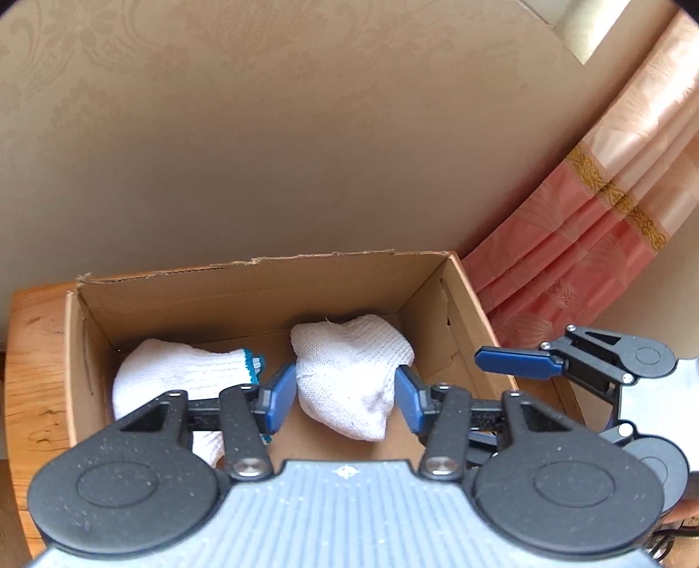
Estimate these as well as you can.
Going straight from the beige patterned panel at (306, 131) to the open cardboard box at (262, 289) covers 26.9 cm.
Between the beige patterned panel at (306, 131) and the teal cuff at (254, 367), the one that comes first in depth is the teal cuff.
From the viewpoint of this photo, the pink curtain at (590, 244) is 65.4 cm away.
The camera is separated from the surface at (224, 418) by 7.7 cm.
